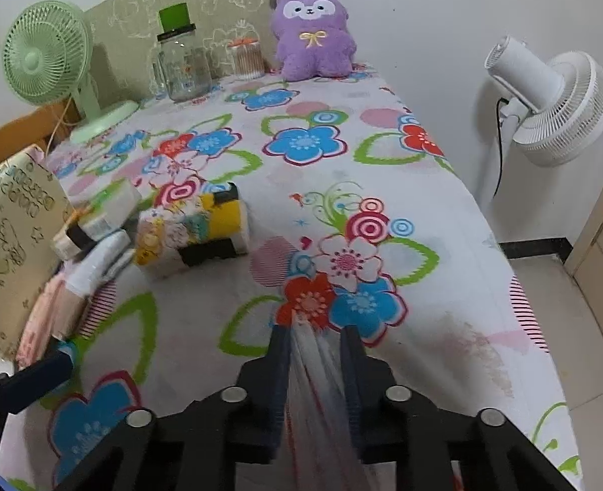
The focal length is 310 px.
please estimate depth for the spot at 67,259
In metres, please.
0.205m
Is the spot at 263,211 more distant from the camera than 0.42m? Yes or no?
no
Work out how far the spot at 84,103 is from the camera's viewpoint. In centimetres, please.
48.9cm
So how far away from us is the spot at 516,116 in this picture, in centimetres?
47.9cm
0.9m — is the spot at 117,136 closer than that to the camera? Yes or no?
yes
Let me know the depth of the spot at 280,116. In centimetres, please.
35.3cm
